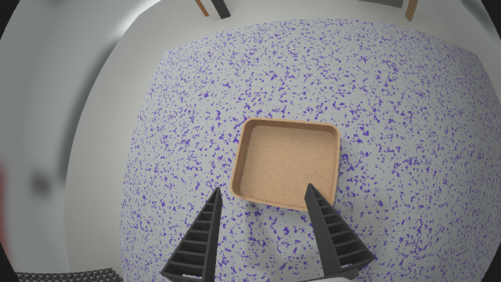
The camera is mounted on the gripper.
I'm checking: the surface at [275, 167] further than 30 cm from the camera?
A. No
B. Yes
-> A.
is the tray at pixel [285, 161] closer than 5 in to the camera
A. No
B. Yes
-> A.
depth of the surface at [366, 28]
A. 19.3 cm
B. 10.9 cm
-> A.
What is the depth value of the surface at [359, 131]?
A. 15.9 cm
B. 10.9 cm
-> A.
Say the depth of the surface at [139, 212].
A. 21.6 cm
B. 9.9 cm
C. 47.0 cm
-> A.
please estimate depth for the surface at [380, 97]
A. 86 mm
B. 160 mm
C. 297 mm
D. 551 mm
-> B.
